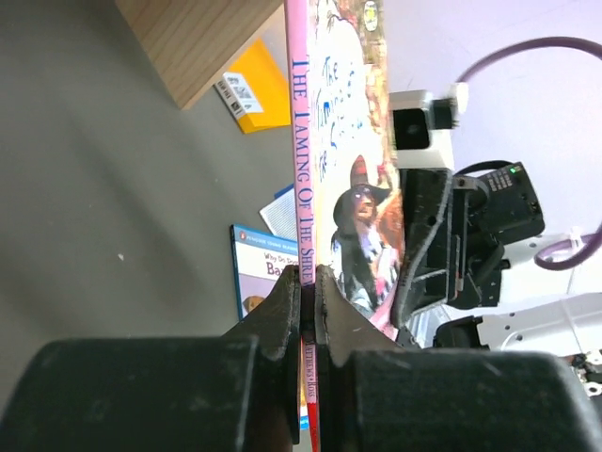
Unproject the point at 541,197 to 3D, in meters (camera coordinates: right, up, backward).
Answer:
(0.445, 0.056, -0.688)

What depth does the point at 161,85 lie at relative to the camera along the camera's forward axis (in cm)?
45.5

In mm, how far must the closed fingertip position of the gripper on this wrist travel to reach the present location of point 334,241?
24

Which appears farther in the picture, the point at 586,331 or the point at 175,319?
the point at 586,331

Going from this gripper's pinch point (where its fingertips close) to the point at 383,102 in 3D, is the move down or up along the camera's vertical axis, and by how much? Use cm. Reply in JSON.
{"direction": "up", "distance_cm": 8.6}

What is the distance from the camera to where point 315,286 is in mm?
121

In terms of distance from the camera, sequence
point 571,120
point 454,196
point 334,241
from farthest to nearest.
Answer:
point 571,120, point 454,196, point 334,241

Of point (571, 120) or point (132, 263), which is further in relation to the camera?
point (571, 120)

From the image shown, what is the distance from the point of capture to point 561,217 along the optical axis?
693 mm

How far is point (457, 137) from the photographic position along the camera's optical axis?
0.698m

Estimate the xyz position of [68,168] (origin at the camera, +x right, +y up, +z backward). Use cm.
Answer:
(-20.7, 5.1, -31.7)

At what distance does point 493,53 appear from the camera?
62.3cm

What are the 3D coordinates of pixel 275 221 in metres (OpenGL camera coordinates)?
(-0.042, 0.007, -0.508)

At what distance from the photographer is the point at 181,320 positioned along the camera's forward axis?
13.21 inches

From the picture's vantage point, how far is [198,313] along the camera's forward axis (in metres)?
0.353

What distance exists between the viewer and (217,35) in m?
0.407

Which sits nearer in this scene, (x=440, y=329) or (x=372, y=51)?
(x=372, y=51)

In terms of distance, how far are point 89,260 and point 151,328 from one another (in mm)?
75

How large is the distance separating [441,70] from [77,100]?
0.583 metres

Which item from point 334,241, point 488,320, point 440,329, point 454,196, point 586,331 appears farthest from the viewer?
point 440,329

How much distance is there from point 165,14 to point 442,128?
353mm

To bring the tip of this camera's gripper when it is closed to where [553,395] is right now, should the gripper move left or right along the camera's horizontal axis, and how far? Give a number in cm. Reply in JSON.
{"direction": "right", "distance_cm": 2.0}

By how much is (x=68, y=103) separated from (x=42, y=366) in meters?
0.393

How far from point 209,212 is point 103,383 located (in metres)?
0.403

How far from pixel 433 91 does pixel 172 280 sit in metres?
0.577

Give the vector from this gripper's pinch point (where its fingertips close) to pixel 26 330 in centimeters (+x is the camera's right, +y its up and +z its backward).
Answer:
(-18.9, -5.1, -9.6)

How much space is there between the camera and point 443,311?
841 millimetres
